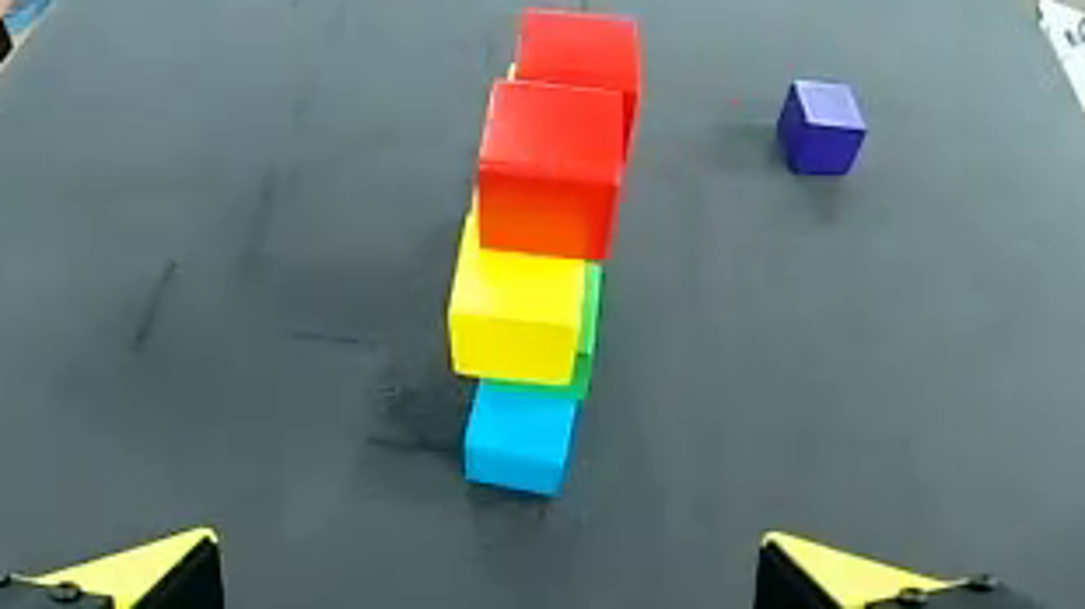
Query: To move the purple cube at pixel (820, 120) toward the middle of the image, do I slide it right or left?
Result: left
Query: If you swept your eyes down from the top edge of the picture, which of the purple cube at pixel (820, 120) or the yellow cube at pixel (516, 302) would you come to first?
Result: the purple cube
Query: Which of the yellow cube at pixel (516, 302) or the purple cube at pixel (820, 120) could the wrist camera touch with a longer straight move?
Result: the purple cube
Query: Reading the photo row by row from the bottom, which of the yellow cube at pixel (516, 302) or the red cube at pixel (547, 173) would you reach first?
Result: the yellow cube
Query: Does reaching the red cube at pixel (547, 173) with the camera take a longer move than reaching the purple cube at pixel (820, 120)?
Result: no
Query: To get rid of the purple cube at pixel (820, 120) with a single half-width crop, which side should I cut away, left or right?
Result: right
